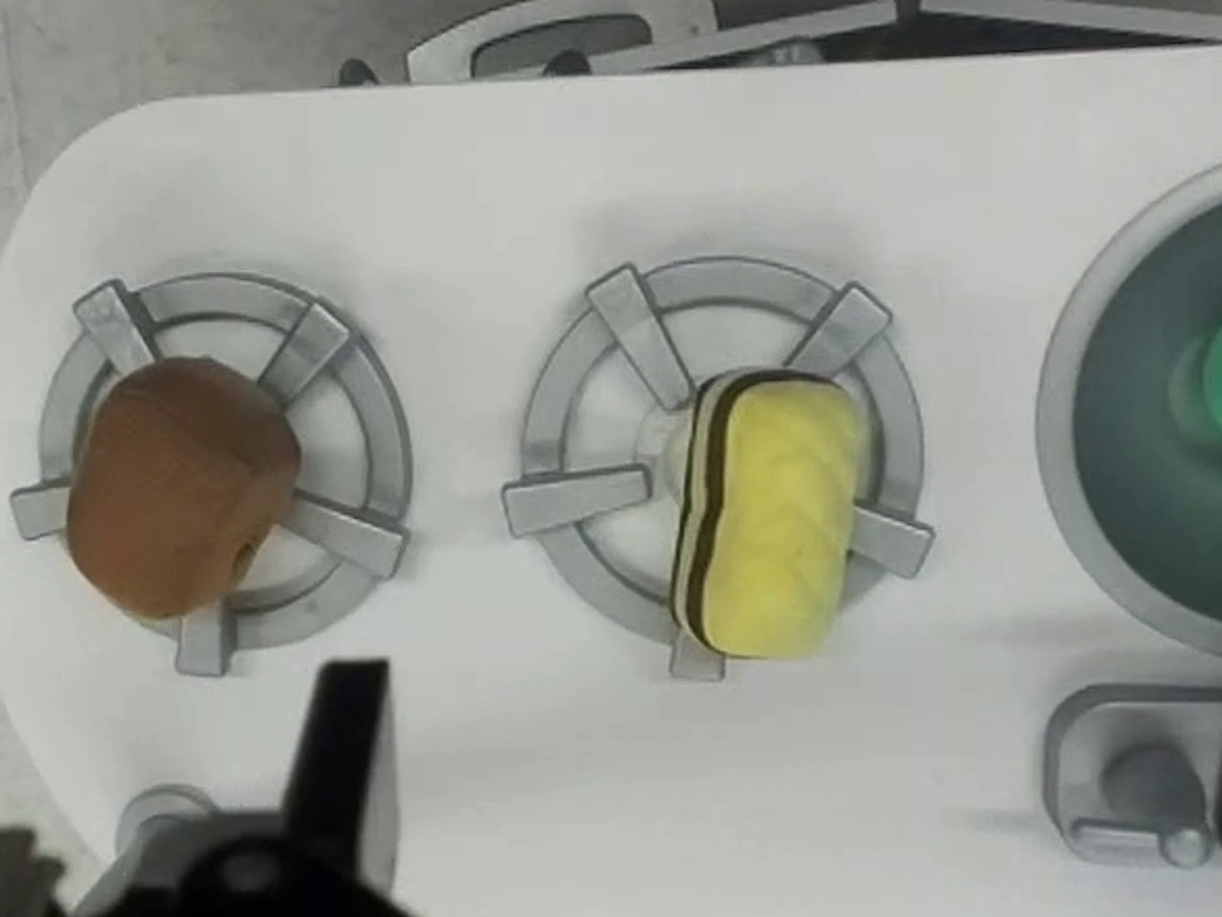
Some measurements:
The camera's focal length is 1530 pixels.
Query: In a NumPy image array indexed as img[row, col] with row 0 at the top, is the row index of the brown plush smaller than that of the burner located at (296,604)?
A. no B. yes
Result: B
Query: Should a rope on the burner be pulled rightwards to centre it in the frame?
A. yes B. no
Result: A
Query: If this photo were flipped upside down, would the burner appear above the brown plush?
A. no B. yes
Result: B
